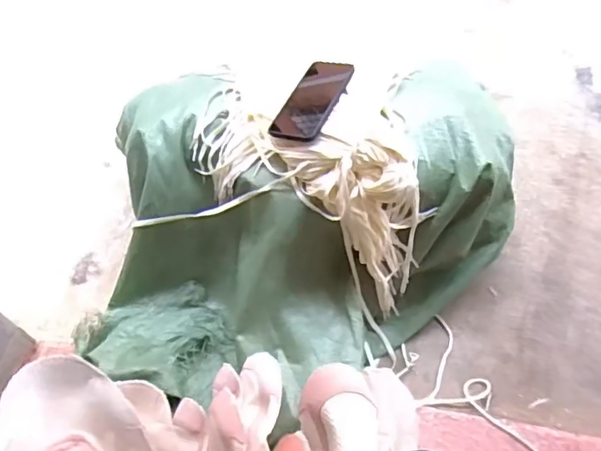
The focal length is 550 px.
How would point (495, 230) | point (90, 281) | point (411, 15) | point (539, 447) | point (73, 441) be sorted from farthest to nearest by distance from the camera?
1. point (411, 15)
2. point (90, 281)
3. point (495, 230)
4. point (539, 447)
5. point (73, 441)

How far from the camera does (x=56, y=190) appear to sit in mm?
1823

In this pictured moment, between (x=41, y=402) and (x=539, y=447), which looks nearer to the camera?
(x=41, y=402)

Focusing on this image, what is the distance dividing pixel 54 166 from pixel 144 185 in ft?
3.64

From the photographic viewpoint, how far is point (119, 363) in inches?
33.52

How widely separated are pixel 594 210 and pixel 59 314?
1.10 m

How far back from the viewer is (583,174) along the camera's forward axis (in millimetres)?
1204

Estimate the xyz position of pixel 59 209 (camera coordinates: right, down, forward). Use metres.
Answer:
(-0.753, -0.051, 1.752)

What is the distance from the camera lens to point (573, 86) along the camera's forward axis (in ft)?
4.58

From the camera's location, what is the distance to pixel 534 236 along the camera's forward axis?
1.10 metres

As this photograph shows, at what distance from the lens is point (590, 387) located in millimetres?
908

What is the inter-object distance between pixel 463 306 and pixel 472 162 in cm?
30.6

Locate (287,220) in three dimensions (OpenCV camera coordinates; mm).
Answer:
(-19, -7, 841)

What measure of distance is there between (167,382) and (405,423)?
405mm

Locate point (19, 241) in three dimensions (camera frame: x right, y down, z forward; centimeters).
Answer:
(-74.2, 4.3, 148.3)

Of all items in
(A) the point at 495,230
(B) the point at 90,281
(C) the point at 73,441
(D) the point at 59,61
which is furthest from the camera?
(D) the point at 59,61

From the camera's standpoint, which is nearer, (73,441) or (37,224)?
(73,441)

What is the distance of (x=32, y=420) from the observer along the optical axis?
50.6 centimetres

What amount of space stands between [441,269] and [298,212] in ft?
0.94

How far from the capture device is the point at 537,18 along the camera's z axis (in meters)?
1.59

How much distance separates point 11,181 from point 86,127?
1.008 ft

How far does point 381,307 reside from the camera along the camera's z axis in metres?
0.96

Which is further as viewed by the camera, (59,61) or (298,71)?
(59,61)
